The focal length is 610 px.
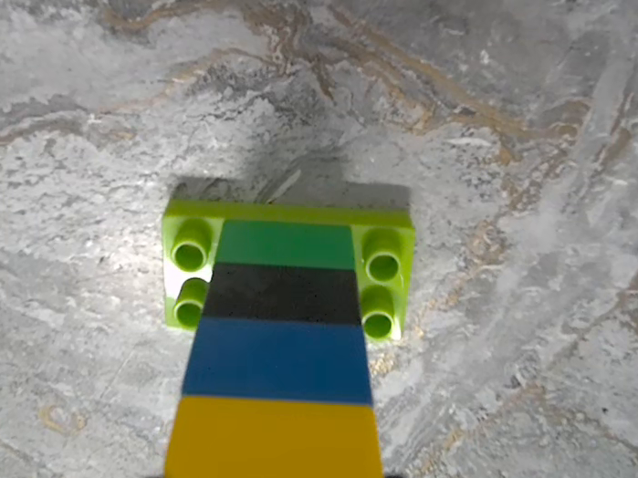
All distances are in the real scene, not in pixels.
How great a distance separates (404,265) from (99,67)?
8.9cm

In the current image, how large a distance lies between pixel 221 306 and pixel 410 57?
7.0 centimetres

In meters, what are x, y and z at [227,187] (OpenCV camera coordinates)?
(-0.024, -0.013, 0.158)

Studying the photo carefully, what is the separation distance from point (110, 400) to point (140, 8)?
4.35 inches

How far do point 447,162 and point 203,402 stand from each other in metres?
0.09

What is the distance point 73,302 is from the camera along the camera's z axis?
173 mm

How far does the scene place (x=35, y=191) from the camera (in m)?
0.16

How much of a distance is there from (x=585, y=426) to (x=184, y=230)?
13.1 cm

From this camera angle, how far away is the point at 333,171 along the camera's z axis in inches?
6.14

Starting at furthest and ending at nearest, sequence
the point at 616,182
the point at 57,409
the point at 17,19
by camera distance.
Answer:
the point at 57,409 → the point at 616,182 → the point at 17,19

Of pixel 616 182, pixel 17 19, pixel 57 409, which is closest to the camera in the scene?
pixel 17 19

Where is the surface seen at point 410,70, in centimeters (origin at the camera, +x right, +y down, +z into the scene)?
(2.1, -3.8, 14.5)

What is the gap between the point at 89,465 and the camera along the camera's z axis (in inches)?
7.89

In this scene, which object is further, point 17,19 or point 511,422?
point 511,422

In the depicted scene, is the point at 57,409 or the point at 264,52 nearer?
the point at 264,52

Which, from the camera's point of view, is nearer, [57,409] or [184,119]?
[184,119]

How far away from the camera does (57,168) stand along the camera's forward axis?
15.4 cm

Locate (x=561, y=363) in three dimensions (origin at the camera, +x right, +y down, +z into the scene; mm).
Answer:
(68, 32, 184)

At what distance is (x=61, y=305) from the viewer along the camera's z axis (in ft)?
0.57

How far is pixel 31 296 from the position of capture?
0.17 meters

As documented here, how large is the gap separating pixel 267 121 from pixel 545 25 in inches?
2.69

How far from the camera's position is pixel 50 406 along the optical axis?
7.45 inches

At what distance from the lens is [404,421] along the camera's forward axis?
193 mm
